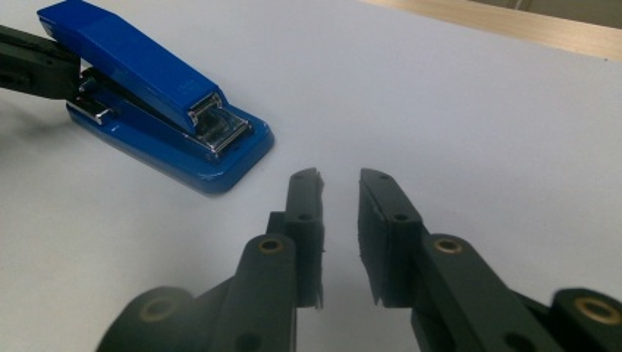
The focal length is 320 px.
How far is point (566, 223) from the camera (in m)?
0.135
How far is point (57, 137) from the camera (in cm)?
18.9
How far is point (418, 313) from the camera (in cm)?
7.1
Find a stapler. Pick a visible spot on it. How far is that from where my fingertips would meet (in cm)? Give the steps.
Where the fingertips would meet: pixel (335, 194), depth ≈ 11.2 cm
Stapler: pixel (165, 125), depth ≈ 16.2 cm
Ahead = object depth - fingertip depth = 16.2 - 11.2 = 5.0 cm
Right of the fingertips ≈ -8.3 cm
Down from the fingertips ≈ -3.2 cm
Straight-line distance = √(ahead² + right² + down²) = √(5.0² + (-8.3)² + (-3.2)²) = 10.2 cm
